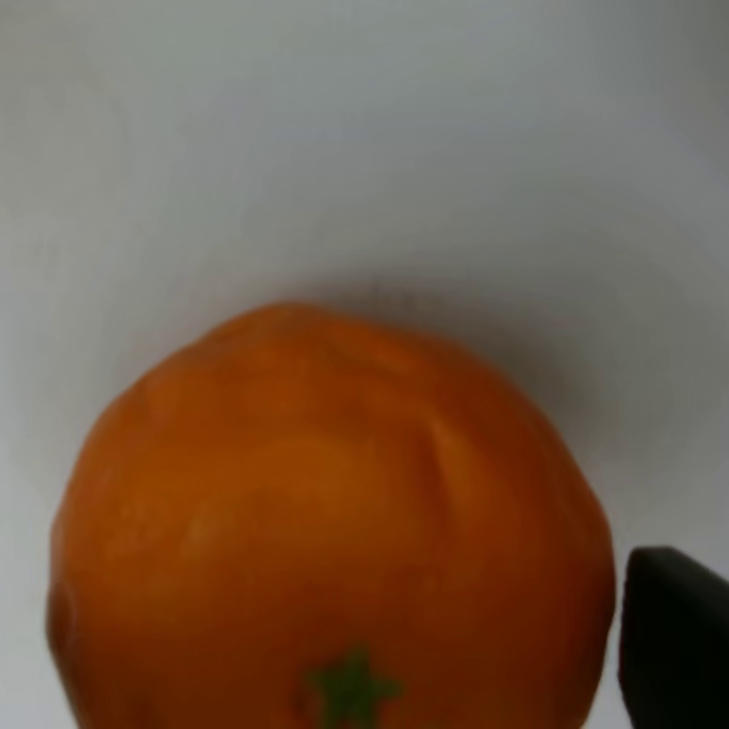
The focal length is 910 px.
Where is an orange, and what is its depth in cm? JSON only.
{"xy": [324, 524], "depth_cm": 10.3}
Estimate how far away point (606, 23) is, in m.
0.138
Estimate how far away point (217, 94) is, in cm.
14.1
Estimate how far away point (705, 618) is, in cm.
9.9
